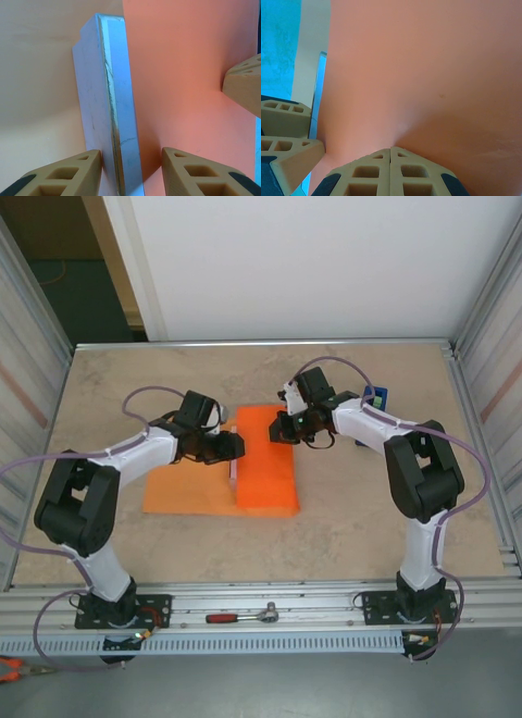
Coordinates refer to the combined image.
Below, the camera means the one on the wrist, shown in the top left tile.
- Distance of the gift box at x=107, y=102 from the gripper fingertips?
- 40 millimetres
